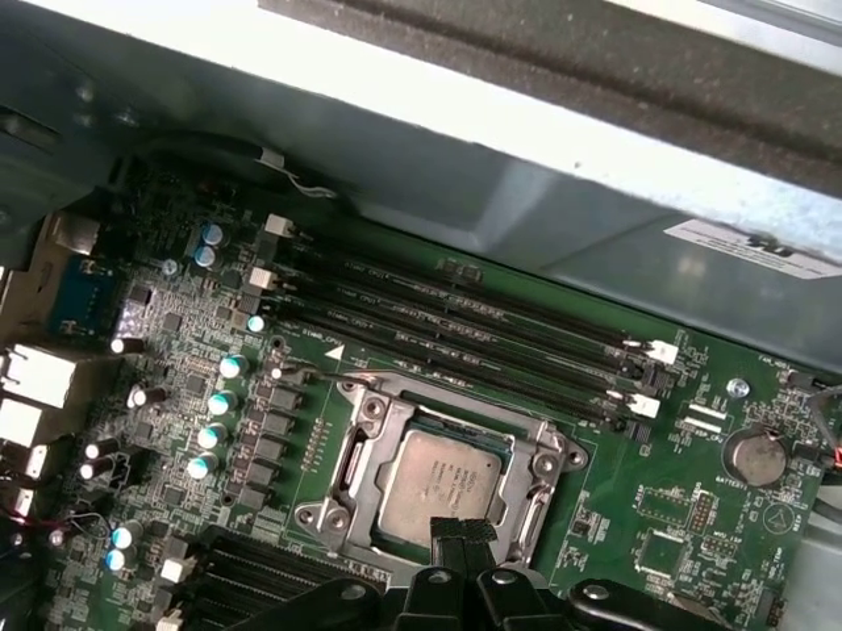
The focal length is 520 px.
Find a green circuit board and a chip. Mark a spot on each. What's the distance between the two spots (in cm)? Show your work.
Green circuit board: pixel (653, 518), depth: about 20.5 cm
Chip: pixel (442, 476), depth: about 19.8 cm
Difference across the image: about 8.6 cm
Depth difference = 20.5 - 19.8 = 0.7 cm
Total distance = sqrt(difference across the image^2 + depth difference^2) = sqrt(8.6^2 + 0.7^2) = 8.6 cm
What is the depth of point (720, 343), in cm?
20.4
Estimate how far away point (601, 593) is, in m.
0.099
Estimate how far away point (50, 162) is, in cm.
14.0
